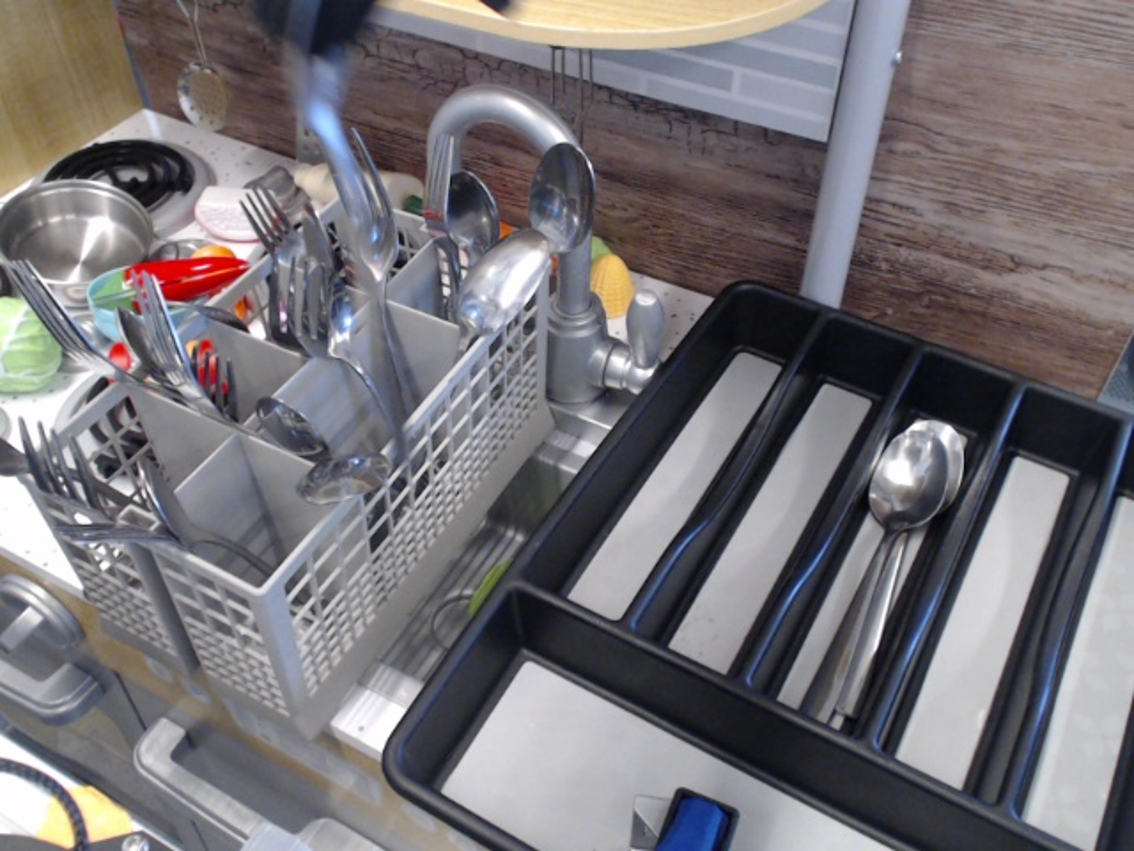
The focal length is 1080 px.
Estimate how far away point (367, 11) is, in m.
0.280
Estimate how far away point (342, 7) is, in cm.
27.9
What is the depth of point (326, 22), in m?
0.282
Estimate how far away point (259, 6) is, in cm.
28.5
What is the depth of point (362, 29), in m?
0.303
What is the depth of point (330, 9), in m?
0.280
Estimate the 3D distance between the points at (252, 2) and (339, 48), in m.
0.025
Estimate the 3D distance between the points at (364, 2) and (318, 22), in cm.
1.5
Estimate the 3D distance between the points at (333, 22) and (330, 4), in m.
0.004
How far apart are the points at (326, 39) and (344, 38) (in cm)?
0.5
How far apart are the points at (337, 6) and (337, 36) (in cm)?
0.8
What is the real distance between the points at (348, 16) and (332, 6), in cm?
0.5
